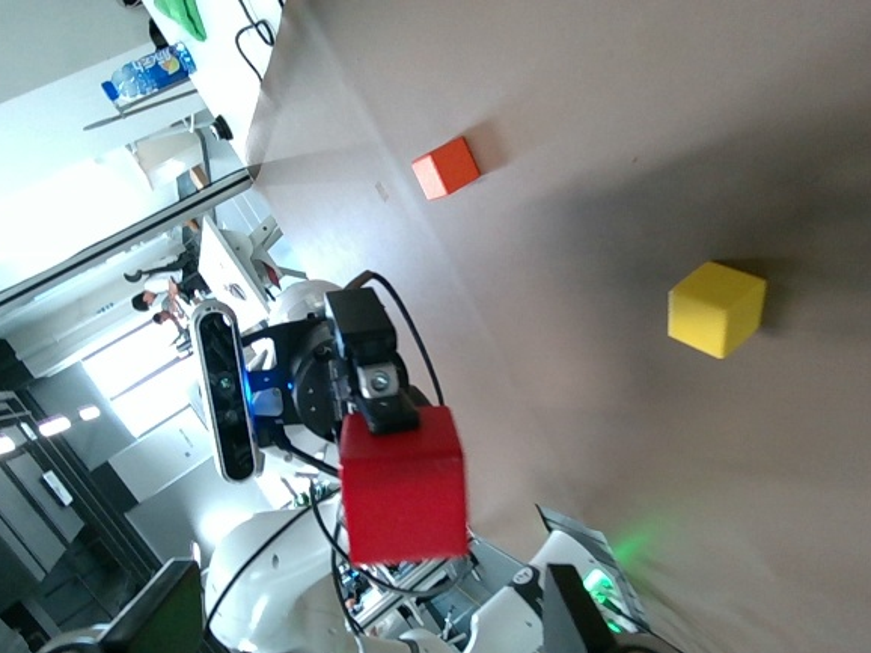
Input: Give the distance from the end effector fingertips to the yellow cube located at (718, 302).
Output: Roughly 35.7cm.
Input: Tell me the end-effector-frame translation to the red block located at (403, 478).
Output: Right 0.4cm, down 2.5cm, forward 16.9cm.
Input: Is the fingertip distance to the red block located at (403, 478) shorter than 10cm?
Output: no
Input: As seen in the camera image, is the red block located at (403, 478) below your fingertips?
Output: No.
